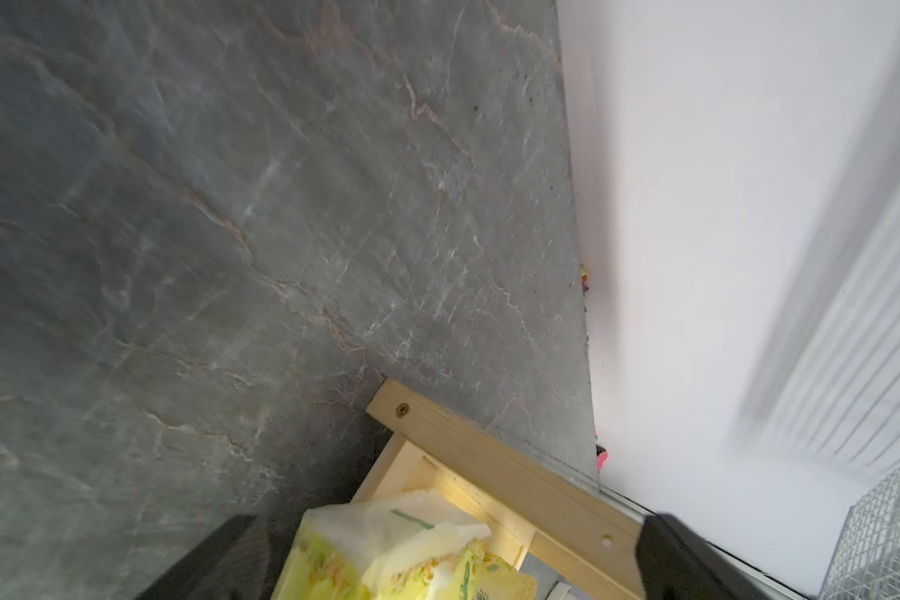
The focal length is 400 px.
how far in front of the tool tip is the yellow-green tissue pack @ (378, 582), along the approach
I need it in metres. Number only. 0.016
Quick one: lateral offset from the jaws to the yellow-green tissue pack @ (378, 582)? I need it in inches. 0.8 left
